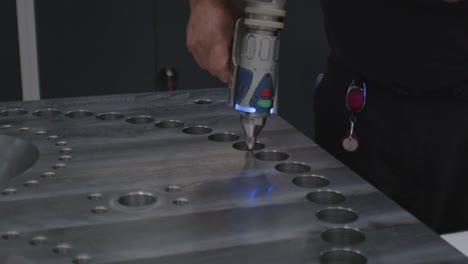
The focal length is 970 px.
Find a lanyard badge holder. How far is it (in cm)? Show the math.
Pixel: (353, 111)
Endpoints: (349, 151), (354, 82)
Span in pixels = √((354 - 349)² + (151 - 82)²) = 69 px
Real span ≈ 10.3 cm
Distance from the camera = focal length · real span / span in pixels = 970 · 10.3 / 69 = 144.8 cm
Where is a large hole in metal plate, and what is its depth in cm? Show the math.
Pixel: (137, 199)
Endpoints: (118, 200), (157, 199)
Span in pixels = √((157 - 118)² + (200 - 199)²) = 39 px
Real span ≈ 4.4 cm
Distance from the camera = focal length · real span / span in pixels = 970 · 4.4 / 39 = 109.4 cm
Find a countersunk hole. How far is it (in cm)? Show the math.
Pixel: (337, 215)
Endpoints: (316, 214), (357, 216)
Span in pixels = √((357 - 316)² + (216 - 214)²) = 41 px
Real span ≈ 4.5 cm
Distance from the camera = focal length · real span / span in pixels = 970 · 4.5 / 41 = 106.5 cm
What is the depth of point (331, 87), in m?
1.530
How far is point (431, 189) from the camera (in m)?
1.408
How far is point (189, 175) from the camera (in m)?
1.166
